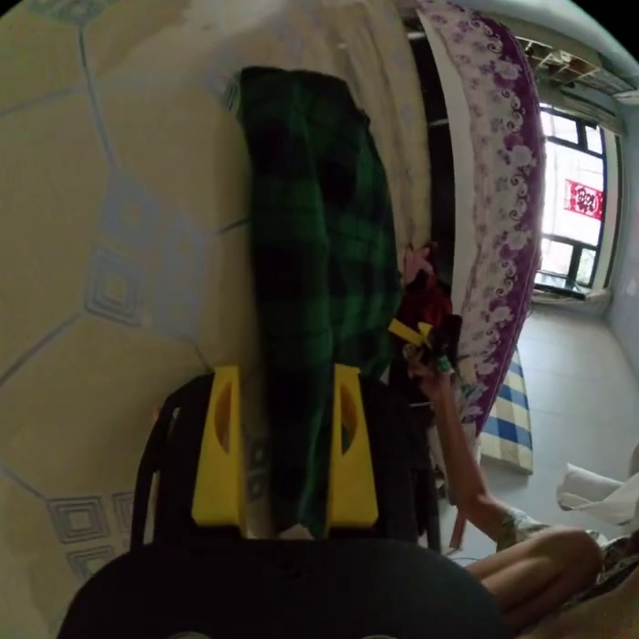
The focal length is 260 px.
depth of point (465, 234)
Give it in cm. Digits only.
110.5

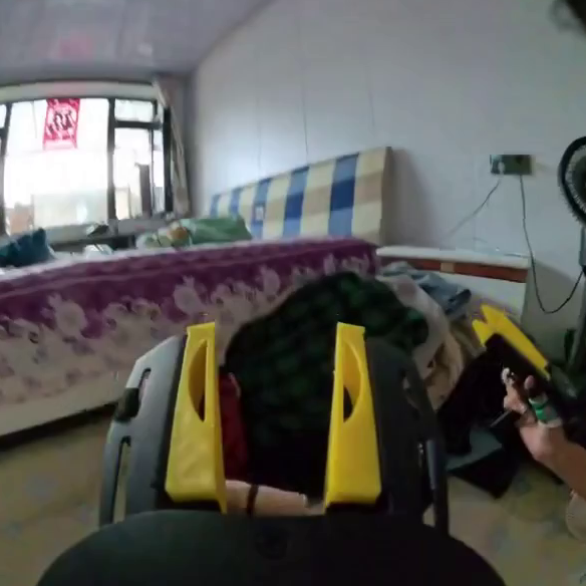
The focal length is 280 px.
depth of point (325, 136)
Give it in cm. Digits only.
218.2

